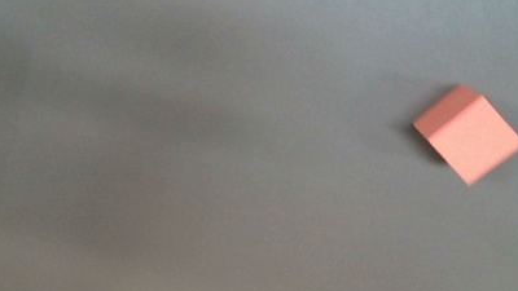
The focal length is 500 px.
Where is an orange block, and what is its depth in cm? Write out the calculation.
Pixel: (462, 124)
Endpoints: (439, 100), (496, 165)
Apparent size = √((496 − 439)² + (165 − 100)²) = 86 px
True size ≈ 8.2 cm
Distance = focal length × true size / apparent size = 500 × 8.2 / 86 = 47.7 cm
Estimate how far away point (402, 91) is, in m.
0.498
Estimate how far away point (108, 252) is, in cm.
60.9
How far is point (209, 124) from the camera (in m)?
0.537
